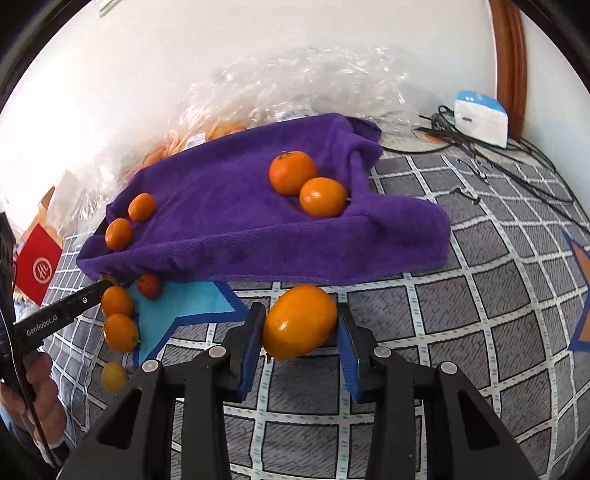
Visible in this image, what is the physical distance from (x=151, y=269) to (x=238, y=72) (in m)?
0.338

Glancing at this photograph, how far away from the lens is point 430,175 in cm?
18.5

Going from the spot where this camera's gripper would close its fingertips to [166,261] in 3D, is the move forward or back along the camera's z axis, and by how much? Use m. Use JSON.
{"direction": "forward", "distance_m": 0.022}

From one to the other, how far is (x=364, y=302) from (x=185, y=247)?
0.122 m

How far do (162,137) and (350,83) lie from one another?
0.429 m

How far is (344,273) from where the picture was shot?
0.135 metres

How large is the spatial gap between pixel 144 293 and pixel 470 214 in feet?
0.904

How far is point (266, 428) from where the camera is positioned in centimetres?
9.1

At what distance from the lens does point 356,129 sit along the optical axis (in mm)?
246

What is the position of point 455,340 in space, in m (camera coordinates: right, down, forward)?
(0.086, 0.049, 0.097)

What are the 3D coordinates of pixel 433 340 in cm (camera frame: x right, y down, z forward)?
(7.3, 4.9, 10.1)

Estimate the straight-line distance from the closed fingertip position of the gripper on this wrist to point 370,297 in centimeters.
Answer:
4.2

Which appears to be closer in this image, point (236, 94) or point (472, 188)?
point (472, 188)

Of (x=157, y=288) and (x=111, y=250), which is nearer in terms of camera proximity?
(x=157, y=288)

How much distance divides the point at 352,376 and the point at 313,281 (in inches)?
3.04

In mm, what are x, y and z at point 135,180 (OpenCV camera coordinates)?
(-270, -116, 289)

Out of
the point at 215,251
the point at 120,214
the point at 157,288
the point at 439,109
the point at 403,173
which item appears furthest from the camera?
the point at 439,109

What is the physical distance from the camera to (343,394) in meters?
0.097

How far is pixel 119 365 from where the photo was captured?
0.379 ft

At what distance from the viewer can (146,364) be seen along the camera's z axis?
0.200 feet

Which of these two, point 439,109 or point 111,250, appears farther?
point 439,109

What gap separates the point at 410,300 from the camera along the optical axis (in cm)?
12.1

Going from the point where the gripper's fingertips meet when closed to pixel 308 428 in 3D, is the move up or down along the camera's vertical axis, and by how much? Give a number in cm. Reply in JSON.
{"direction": "down", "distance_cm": 5.1}

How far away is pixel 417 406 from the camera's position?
84 millimetres

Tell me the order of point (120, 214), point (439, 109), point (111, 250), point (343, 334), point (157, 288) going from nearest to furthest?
point (343, 334) < point (157, 288) < point (111, 250) < point (120, 214) < point (439, 109)

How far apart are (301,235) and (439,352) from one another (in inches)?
4.03

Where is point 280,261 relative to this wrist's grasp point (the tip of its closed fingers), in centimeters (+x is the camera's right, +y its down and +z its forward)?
(-1.3, -3.0, 1.1)
